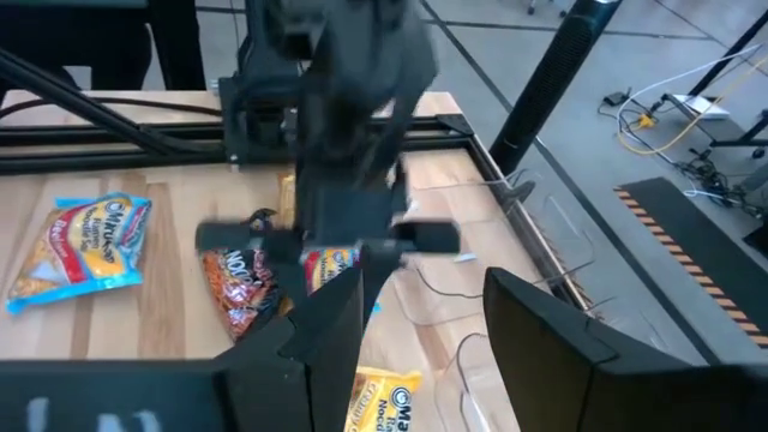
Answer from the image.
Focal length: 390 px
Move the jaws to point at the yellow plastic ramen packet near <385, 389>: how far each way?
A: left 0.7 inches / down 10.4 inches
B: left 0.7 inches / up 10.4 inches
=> A
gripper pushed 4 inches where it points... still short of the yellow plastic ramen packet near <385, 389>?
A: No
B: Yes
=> B
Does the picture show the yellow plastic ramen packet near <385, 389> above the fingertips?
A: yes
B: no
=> B
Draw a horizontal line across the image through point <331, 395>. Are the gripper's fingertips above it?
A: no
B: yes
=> B
